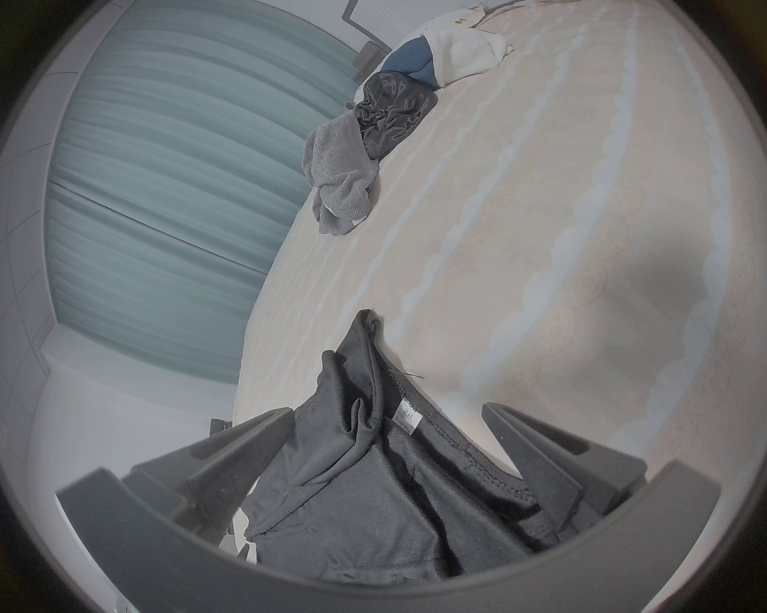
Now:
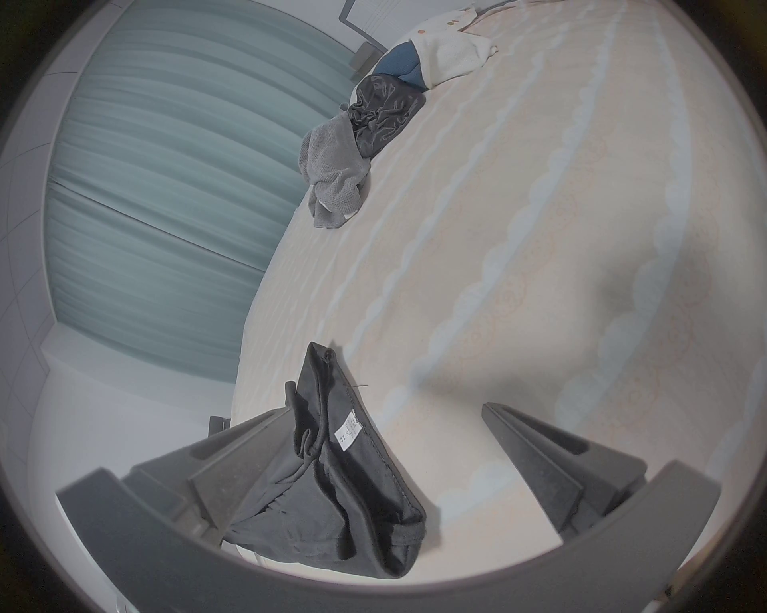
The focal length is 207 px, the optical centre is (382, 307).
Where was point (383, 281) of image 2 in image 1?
[402, 300]
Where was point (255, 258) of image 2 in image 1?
[256, 260]
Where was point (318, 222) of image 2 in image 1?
[323, 228]
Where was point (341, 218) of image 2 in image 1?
[349, 224]
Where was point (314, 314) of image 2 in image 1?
[321, 328]
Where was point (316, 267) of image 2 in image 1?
[322, 276]
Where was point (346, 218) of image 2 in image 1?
[355, 224]
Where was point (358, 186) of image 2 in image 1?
[368, 189]
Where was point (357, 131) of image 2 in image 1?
[365, 130]
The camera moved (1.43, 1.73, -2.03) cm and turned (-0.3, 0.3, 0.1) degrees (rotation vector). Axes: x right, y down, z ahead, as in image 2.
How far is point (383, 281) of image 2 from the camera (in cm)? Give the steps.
Same point in image 1: (402, 300)
Lens distortion: small
Without the rotation = (402, 300) rotated by (0.3, -0.3, -0.1) degrees = (401, 299)
Disparity in x = 401 - 383 = 18 px
Pixels from centre = 401 - 382 = 19 px
Depth = (focal length · move right - pixels from centre · move ahead) / disparity = (207 · 1.43 - 19 · (-2.03)) / 18 = (296.01 - (-38.57)) / 18 = 334.58 / 18 = 18.6 cm
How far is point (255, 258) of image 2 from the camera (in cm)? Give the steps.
Same point in image 1: (256, 260)
Lens distortion: too large to triangulate
Depth ≈ 140.6 cm
